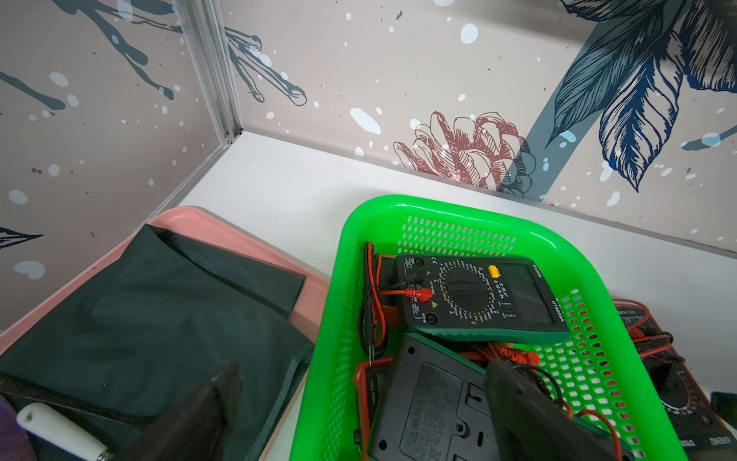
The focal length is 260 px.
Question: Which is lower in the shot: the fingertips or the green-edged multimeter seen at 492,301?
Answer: the fingertips

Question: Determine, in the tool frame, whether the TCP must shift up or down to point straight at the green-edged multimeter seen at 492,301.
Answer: down

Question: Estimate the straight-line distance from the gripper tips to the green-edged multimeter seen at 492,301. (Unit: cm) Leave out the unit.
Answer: 20.0

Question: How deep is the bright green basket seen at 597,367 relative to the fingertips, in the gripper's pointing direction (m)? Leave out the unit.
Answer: 0.091

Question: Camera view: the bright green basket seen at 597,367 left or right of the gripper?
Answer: right

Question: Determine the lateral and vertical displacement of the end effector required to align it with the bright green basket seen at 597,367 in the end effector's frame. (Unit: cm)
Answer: 21.1 right, 12.4 down

